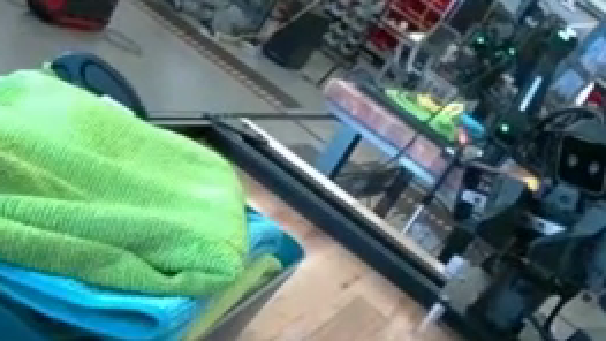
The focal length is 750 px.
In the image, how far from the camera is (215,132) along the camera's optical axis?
0.828 m

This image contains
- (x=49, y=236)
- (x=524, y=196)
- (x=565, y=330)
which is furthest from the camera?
(x=565, y=330)

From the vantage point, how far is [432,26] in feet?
14.820

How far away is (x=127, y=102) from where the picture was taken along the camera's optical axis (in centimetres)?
67.9

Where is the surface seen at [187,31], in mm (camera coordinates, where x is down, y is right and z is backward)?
(-863, -710, -4895)

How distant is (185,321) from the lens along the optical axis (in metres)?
0.301

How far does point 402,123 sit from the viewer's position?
1842 mm

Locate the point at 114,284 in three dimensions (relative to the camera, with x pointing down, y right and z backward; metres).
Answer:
(0.045, -0.073, -0.293)

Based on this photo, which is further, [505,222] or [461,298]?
[461,298]

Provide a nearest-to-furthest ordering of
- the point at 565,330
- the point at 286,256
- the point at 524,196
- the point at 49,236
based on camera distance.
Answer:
the point at 49,236, the point at 286,256, the point at 524,196, the point at 565,330

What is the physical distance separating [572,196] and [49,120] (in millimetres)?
411

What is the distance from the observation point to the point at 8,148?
0.328m

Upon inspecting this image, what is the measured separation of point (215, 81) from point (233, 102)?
273mm

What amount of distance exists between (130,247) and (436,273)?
54.7cm

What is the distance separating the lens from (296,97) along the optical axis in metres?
4.776

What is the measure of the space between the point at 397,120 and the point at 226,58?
3132 millimetres

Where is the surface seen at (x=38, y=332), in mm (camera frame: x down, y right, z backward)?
(59, -95, -273)

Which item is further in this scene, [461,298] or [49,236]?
[461,298]

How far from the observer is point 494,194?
600 mm

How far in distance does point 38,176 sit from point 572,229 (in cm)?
42.8

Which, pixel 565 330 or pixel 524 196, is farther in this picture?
pixel 565 330

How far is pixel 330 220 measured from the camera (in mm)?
793

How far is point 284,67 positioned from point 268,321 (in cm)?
433.1
